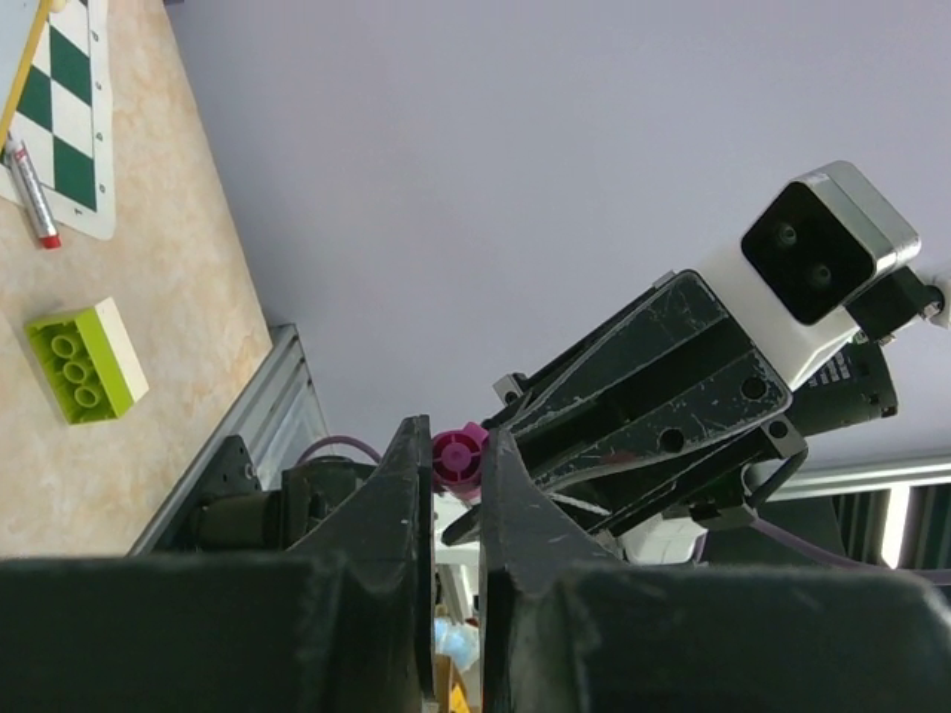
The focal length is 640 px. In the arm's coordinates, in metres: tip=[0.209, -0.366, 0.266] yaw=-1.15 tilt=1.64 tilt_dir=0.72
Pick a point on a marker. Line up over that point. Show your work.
Marker: pixel (18, 159)
Where the gripper would land: left of the picture
Gap right in the picture ≈ -0.054 m (measured in the arm's xy plane; from this camera angle, the point appears right of the landing spot)
Gap up in the picture ≈ 0.239 m
Picture right, in the arm's axes = (cos(yaw), sin(yaw)) = (cos(-1.15), sin(-1.15)) = (0.408, -0.913)
Picture up, in the arm's axes = (-sin(yaw), cos(yaw)) = (0.913, 0.408)
Move = gap right * picture right + gap up * picture up = -0.054 * (0.408, -0.913) + 0.239 * (0.913, 0.408) = (0.196, 0.147) m
Target = tip + move = (0.209, -0.366) + (0.196, 0.147) = (0.405, -0.219) m
Distance to move = sqrt(0.196^2 + 0.147^2) = 0.245 m
Lined up before the move (within 0.02 m)? 0.245 >= 0.02, so no
